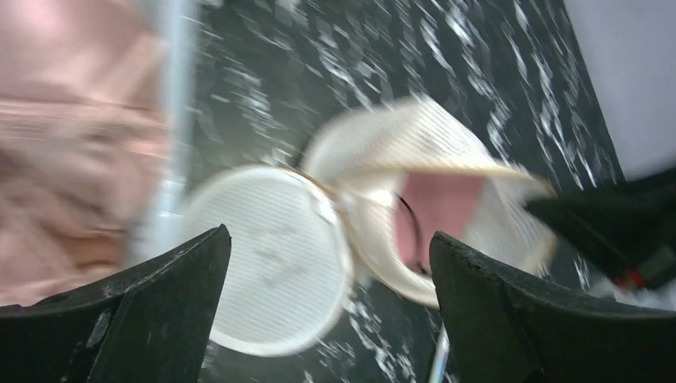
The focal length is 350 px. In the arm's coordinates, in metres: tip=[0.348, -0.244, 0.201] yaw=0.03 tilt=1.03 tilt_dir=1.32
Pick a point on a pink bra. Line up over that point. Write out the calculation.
Pink bra: at (83, 127)
Where the gripper would land: (248, 232)
Error right in the picture ≈ -0.104 m
Error up in the picture ≈ 0.053 m
Picture right, in the arm's axes = (cos(yaw), sin(yaw)) = (cos(0.03), sin(0.03)) = (1.000, 0.030)
Picture up, in the arm's axes = (-sin(yaw), cos(yaw)) = (-0.030, 1.000)
Move = error right × picture right + error up × picture up = -0.104 × (1.000, 0.030) + 0.053 × (-0.030, 1.000) = (-0.106, 0.050) m
New position = tip + move = (0.348, -0.244) + (-0.106, 0.050) = (0.242, -0.194) m
Distance to move = √((-0.106)² + 0.050²) = 0.117 m
Lined up to begin with (within 0.02 m)? 0.117 ≥ 0.02, so no
